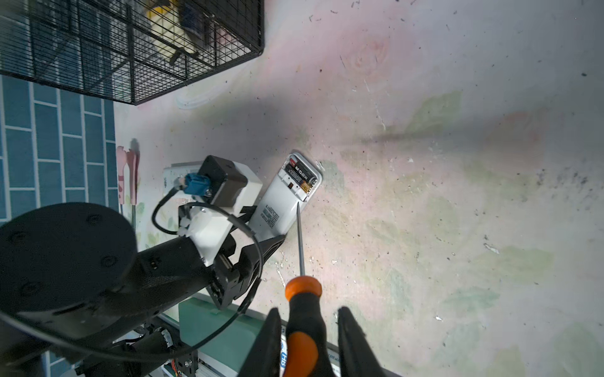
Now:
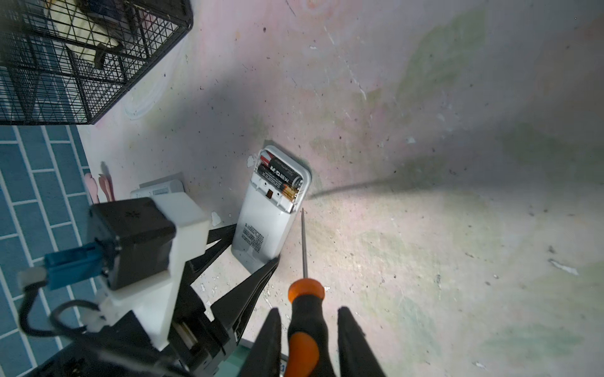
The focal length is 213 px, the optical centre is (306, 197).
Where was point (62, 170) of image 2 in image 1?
[88, 139]
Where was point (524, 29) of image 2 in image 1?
[479, 109]
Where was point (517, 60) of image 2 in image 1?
[474, 125]
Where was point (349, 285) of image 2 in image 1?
[352, 259]
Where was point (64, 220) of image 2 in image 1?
[79, 185]
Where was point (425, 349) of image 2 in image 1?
[403, 308]
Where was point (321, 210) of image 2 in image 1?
[340, 200]
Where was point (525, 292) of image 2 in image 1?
[470, 265]
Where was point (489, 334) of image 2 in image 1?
[446, 295]
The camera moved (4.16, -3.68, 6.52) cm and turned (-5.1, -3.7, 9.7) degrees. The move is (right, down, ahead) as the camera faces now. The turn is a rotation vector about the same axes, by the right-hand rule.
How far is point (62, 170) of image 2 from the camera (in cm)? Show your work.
Same point in image 1: (88, 139)
Lens distortion: small
Without the rotation = (88, 139) rotated by (5.1, 3.7, -9.7) degrees = (103, 158)
Shift in x = 103 - 62 = 41 px
Pixels from centre = 103 - 306 = -203 px
Depth = (focal length * move right - pixels from centre * move ahead) / shift = (213 * 4.16 - (-203) * 6.52) / 41 = (886.08 - (-1323.56)) / 41 = 2209.64 / 41 = 53.9 cm
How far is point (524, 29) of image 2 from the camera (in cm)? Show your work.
Same point in image 1: (479, 109)
Lens distortion: small, but non-square pixels can throw off triangulation
Depth by eye ≈ 10.1 cm
